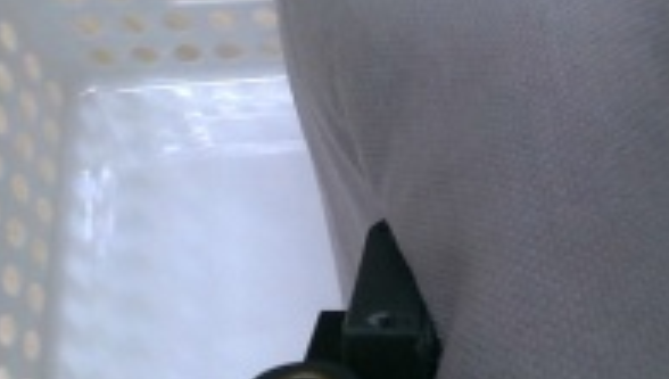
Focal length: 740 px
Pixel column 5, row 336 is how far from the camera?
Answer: Approximately 0.214 m
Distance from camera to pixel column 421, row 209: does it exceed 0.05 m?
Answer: Yes
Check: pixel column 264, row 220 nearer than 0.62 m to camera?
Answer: Yes
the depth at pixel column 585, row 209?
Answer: Approximately 0.069 m
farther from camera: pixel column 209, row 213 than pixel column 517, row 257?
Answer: Yes
